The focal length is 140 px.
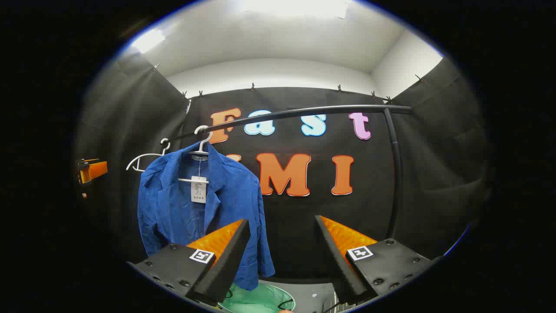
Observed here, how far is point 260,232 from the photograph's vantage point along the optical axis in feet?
1.442

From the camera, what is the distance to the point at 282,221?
896mm

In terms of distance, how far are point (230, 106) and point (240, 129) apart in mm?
321

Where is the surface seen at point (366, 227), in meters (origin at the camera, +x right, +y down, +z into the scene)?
(0.672, 0.585, 0.795)

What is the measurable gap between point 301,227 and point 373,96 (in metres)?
1.531

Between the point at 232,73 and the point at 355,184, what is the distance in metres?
2.515

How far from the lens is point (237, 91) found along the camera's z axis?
1.196 meters

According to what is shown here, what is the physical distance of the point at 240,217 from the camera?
0.388 meters

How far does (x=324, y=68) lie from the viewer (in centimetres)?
202.5

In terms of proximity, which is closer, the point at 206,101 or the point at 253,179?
the point at 253,179

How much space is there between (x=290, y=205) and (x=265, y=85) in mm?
1346

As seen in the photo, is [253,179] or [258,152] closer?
[253,179]

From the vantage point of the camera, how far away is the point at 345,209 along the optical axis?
849 millimetres

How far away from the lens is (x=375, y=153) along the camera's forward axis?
0.900m

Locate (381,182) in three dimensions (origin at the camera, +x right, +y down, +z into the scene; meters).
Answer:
(0.788, 0.196, 0.850)

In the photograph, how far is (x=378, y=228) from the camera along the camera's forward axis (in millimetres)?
775

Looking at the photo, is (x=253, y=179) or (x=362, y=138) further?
(x=362, y=138)

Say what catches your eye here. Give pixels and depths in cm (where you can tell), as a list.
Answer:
- blue jacket (195, 208): 38.6 cm
- green hamper (256, 300)
- rail (304, 114): 29.5 cm
- hanger (200, 148)
